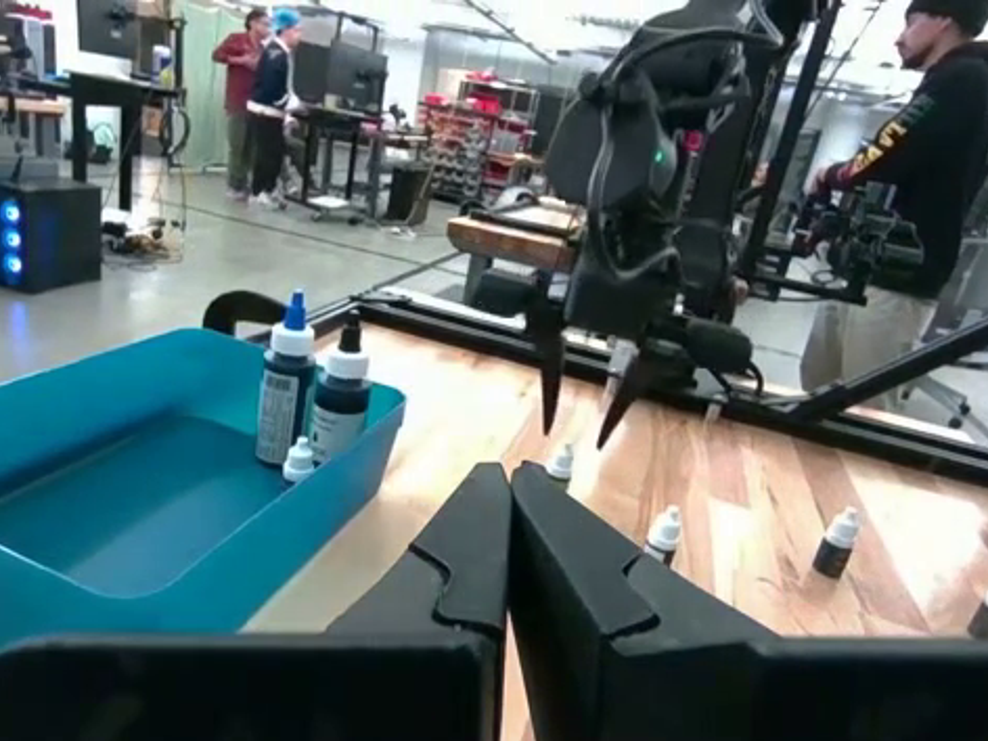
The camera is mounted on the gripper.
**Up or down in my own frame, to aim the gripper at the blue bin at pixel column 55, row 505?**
For pointing at the blue bin at pixel column 55, row 505, the required vertical shift in the gripper frame is down.

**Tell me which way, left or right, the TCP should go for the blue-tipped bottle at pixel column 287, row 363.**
The side of the gripper that the blue-tipped bottle at pixel column 287, row 363 is on is the left.

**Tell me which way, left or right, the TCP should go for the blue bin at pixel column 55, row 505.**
The side of the gripper that the blue bin at pixel column 55, row 505 is on is the left.

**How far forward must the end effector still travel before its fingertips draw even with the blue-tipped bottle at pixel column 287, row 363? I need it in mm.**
Depth-wise, along the approach, the blue-tipped bottle at pixel column 287, row 363 lies in front of the fingers by 326 mm.

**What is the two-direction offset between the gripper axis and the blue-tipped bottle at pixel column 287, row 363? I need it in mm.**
The sideways and vertical offset from the gripper's axis to the blue-tipped bottle at pixel column 287, row 363 is 120 mm to the left and 85 mm down.

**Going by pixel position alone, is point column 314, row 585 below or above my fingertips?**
Point column 314, row 585 appears below the fingertips in the photo.

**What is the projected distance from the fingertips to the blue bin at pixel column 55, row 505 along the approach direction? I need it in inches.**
Depth-wise, along the approach, the blue bin at pixel column 55, row 505 lies in front of the fingers by 9.6 in.

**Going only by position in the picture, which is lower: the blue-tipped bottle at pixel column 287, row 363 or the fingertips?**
In the picture, the fingertips appear lower than the blue-tipped bottle at pixel column 287, row 363.

